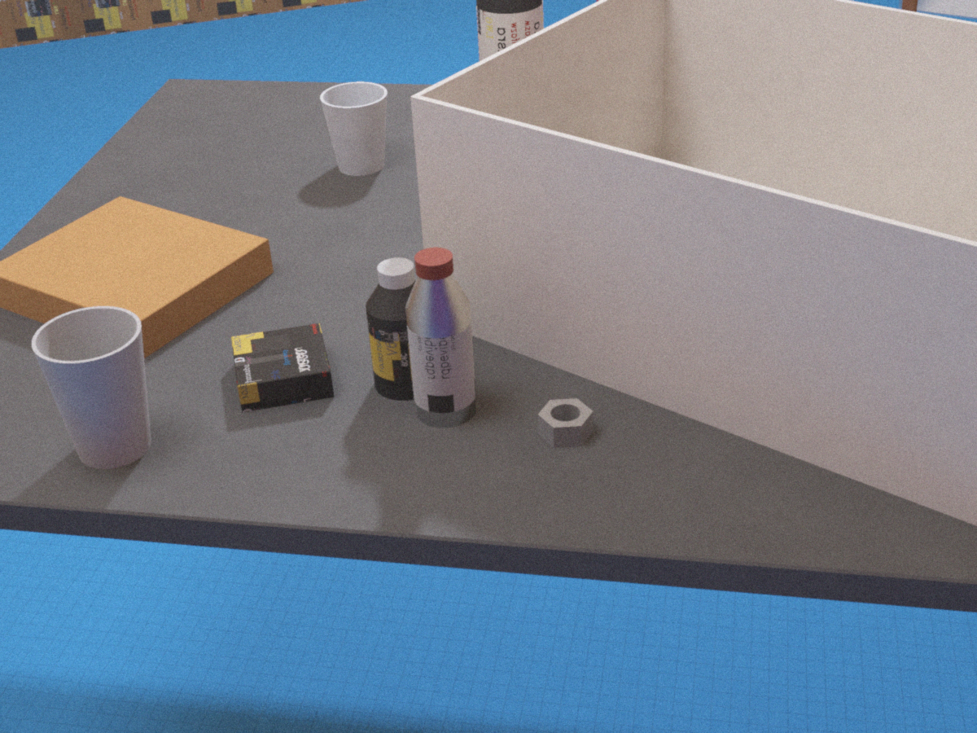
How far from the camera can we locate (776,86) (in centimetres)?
137.7

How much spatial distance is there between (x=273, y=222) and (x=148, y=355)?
0.268m

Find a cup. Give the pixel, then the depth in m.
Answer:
(357, 125), 1.493 m

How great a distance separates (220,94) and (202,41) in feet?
8.122

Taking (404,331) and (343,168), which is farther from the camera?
(343,168)

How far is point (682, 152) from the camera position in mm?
1488

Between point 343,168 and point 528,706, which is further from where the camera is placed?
point 528,706

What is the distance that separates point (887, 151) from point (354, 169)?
577 mm

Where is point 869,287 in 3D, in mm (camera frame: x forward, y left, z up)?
(949, -266, 55)

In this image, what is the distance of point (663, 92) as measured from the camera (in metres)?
1.466

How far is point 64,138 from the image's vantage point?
3533mm

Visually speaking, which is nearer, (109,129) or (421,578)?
(421,578)

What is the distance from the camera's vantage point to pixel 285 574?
6.809ft

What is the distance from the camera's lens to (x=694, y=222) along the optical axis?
1.019m

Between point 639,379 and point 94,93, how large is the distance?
302.5 cm

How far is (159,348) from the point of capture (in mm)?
1245

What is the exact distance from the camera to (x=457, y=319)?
1.069m

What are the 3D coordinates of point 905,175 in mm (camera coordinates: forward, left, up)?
(1333, -409, 187)
